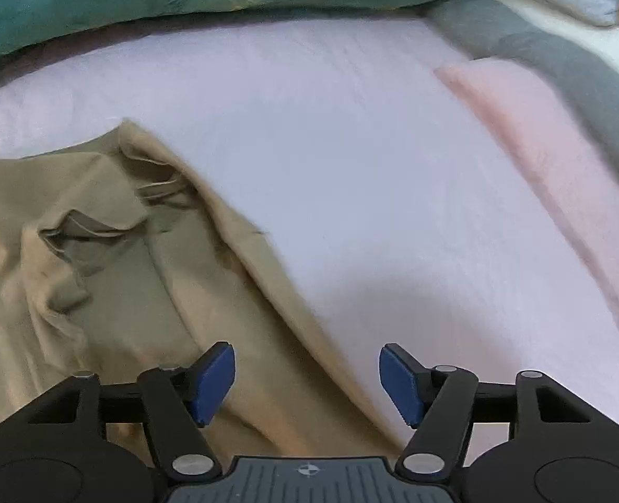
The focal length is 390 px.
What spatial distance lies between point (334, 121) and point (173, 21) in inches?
10.26

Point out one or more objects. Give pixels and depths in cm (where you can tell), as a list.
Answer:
- grey pillow (602, 94)
- pale sheet (341, 167): 38.6 cm
- pink quilt (576, 187): 45.4 cm
- crumpled khaki garment (116, 292)

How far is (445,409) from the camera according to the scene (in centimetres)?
7.7

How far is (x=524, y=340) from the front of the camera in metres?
0.34

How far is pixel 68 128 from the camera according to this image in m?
0.31

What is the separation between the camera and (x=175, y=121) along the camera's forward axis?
1.163ft

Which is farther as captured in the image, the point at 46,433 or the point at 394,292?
the point at 394,292

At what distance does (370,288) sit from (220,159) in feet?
0.57

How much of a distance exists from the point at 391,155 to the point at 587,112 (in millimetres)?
358

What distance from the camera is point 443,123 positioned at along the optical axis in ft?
1.64

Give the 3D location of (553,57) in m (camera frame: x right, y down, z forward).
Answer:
(0.397, -0.317, 0.491)

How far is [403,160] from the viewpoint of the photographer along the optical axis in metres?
0.42

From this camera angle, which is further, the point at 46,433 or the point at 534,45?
the point at 534,45

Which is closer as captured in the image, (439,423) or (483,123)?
(439,423)

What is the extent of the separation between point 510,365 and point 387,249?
6.26 inches

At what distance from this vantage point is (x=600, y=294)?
408 millimetres

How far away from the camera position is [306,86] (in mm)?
447

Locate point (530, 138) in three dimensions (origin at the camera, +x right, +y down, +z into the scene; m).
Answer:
(0.320, -0.165, 0.486)
